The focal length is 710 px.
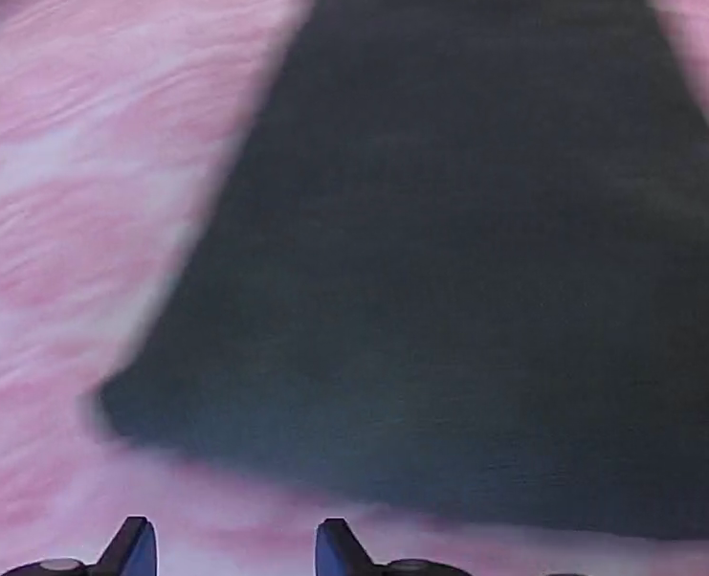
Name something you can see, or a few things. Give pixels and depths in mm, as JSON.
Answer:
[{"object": "folded dark grey garment", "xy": [482, 248], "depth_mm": 264}]

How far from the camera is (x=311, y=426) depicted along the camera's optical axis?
9.06 inches

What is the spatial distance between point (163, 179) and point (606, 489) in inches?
9.58

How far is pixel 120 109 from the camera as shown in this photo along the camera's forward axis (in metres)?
0.38

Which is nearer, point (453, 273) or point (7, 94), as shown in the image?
point (453, 273)

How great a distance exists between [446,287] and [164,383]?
107mm

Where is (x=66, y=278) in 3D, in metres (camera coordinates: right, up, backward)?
(-0.127, 0.006, -0.300)

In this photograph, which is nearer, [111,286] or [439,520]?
[439,520]

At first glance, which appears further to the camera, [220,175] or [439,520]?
[220,175]

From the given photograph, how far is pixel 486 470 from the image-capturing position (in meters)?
0.21

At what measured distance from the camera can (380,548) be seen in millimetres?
205

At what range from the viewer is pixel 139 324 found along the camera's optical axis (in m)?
0.28

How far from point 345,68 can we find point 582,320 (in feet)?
0.58

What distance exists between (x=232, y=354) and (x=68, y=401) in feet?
0.23

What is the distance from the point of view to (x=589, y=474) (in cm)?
20.8

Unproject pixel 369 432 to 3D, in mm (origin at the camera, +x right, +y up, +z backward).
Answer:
(5, -46, -226)

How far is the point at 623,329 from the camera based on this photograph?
0.760 ft

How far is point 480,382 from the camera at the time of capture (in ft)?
0.76
